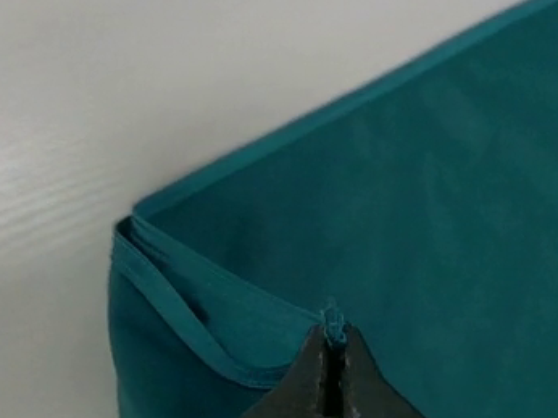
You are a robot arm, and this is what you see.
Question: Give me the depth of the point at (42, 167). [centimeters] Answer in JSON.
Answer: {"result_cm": 25.1}

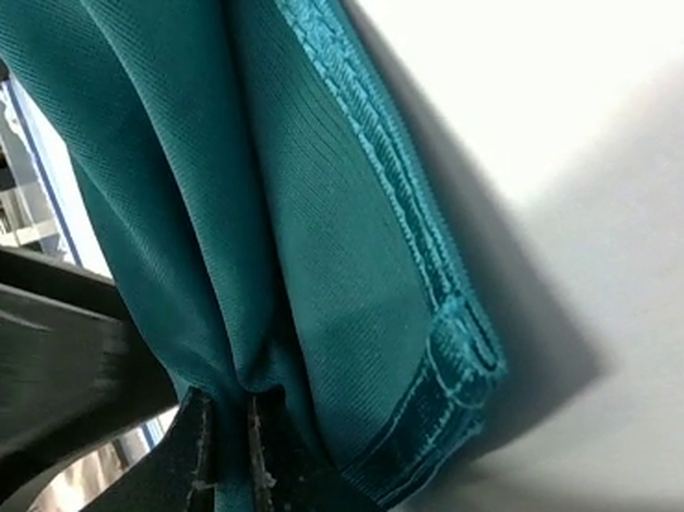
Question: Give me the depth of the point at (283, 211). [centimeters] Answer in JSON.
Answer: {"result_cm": 11.9}

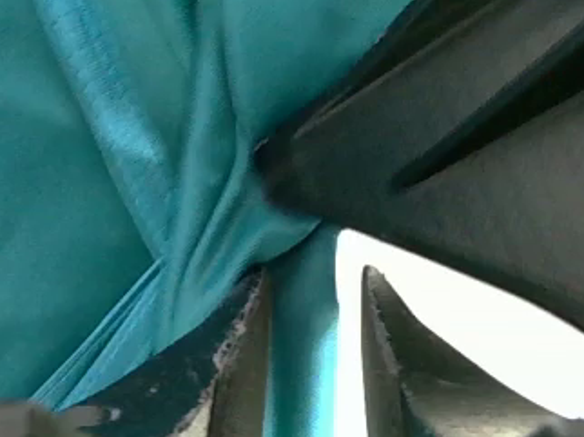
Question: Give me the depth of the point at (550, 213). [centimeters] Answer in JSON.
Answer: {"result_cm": 10.3}

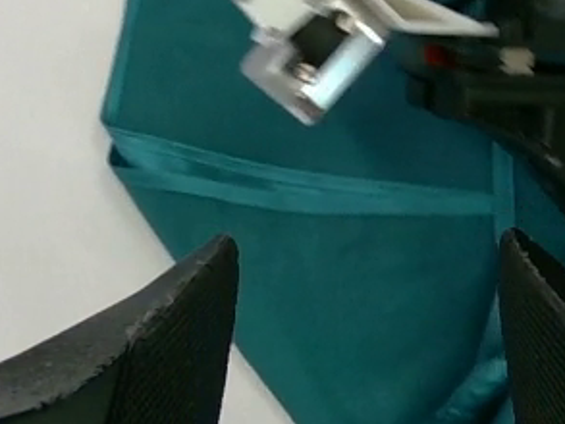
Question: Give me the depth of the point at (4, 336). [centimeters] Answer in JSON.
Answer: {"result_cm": 37.0}

